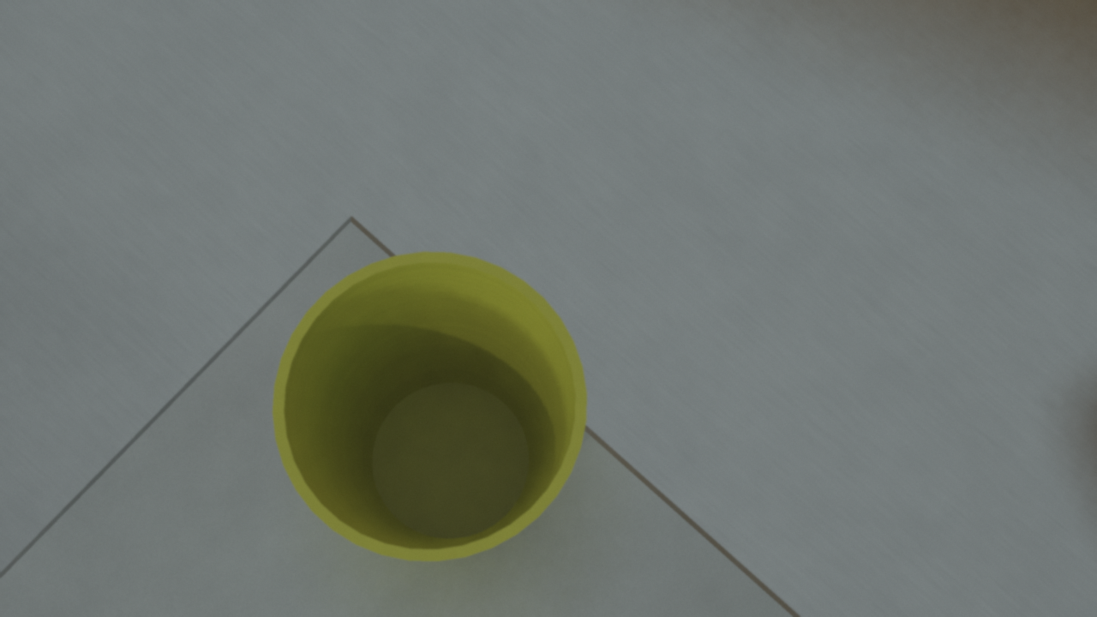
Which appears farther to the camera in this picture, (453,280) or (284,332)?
(284,332)

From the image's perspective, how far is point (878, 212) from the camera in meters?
1.425

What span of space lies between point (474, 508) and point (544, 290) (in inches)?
36.18

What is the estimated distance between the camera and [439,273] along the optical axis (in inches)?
16.02

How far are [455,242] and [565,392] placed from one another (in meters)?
1.013

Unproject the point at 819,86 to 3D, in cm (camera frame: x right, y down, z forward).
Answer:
(26.0, -21.2, 145.4)

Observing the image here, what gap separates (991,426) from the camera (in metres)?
1.377

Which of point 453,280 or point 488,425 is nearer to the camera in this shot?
point 453,280

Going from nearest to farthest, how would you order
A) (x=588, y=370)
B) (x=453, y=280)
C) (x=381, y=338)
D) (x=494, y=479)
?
(x=453, y=280) < (x=381, y=338) < (x=494, y=479) < (x=588, y=370)

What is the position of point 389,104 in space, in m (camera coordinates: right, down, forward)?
(-0.151, -0.195, 1.445)

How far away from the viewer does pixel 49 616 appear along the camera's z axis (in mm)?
482

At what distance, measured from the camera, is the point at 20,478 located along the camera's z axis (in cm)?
135.5

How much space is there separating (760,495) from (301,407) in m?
0.997

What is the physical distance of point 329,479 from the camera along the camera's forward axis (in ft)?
1.376

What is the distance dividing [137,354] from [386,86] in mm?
342

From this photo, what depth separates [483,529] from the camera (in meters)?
0.486

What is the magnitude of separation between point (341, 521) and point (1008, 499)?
3.573ft

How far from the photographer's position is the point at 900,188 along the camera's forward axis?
4.693 ft

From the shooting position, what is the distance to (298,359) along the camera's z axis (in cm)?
39.7

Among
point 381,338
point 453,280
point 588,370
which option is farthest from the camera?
point 588,370

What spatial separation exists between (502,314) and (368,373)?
5.5 centimetres

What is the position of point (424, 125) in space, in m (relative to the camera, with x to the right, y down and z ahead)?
(-0.117, -0.174, 1.440)

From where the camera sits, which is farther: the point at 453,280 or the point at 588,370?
the point at 588,370
